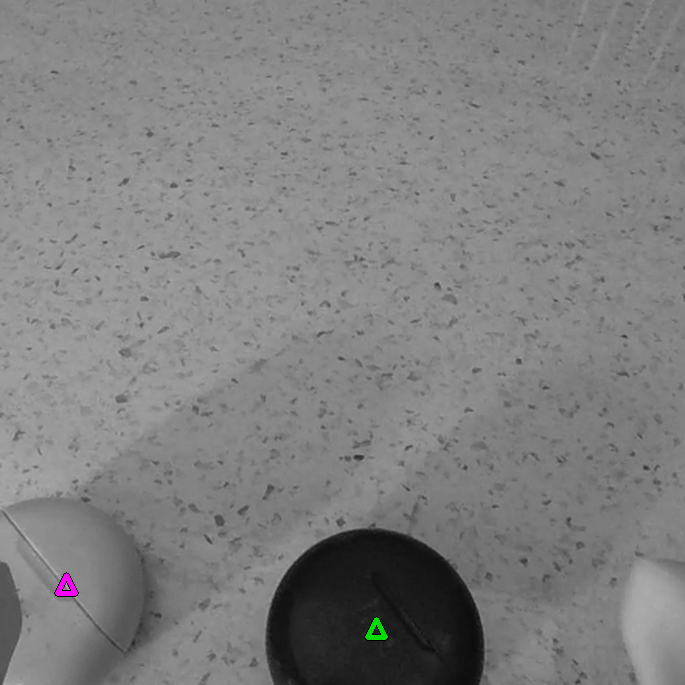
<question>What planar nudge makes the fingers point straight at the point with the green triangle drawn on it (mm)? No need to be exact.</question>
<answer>right by 13 mm, then down by 37 mm</answer>
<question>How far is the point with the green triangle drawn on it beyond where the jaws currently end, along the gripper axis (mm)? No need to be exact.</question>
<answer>25 mm</answer>
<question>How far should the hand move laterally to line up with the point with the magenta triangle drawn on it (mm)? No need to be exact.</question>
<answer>left by 56 mm</answer>
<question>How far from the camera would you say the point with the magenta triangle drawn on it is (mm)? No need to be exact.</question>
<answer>136 mm</answer>
